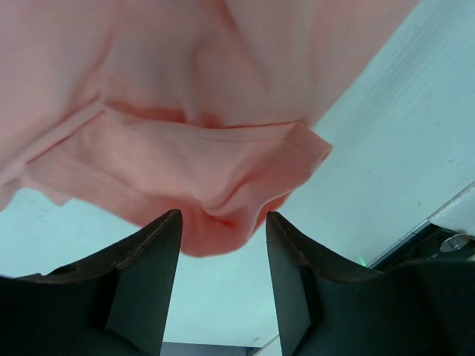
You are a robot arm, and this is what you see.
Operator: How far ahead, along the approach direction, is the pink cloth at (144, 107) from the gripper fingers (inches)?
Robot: Approximately 2.3 inches.
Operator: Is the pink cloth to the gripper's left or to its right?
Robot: Left.
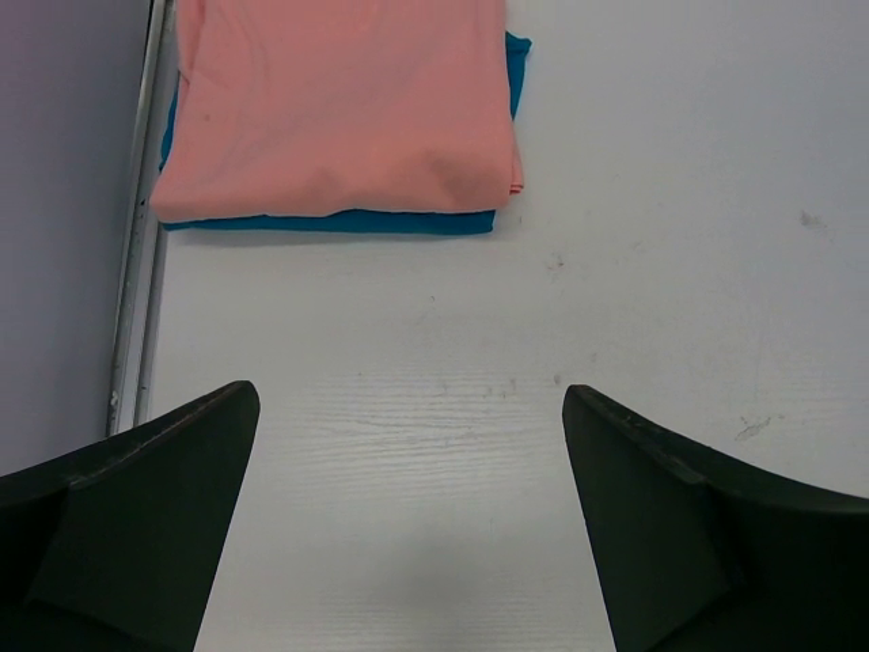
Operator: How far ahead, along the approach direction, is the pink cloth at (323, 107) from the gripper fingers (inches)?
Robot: Approximately 9.9 inches.
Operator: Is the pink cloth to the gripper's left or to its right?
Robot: Left.
